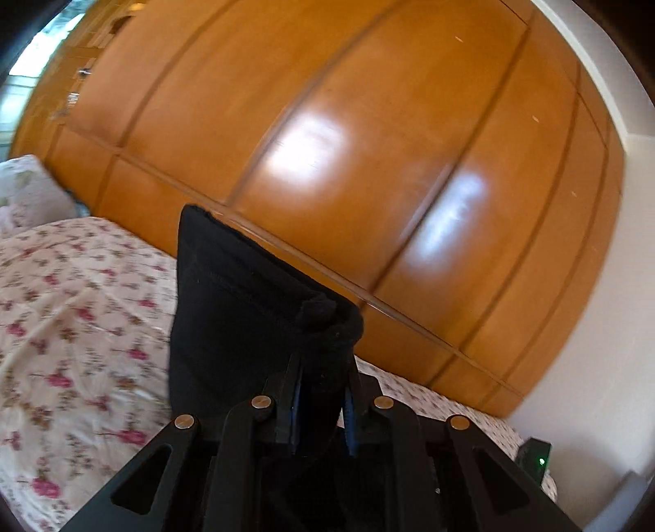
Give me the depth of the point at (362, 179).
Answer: It's about 526 mm away.
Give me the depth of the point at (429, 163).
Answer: It's about 521 mm away.
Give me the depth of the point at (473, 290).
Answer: It's about 650 mm away.
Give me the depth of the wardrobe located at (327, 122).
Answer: It's about 475 mm away.
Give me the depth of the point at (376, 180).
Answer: It's about 529 mm away.
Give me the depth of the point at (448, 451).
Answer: It's about 56 mm away.
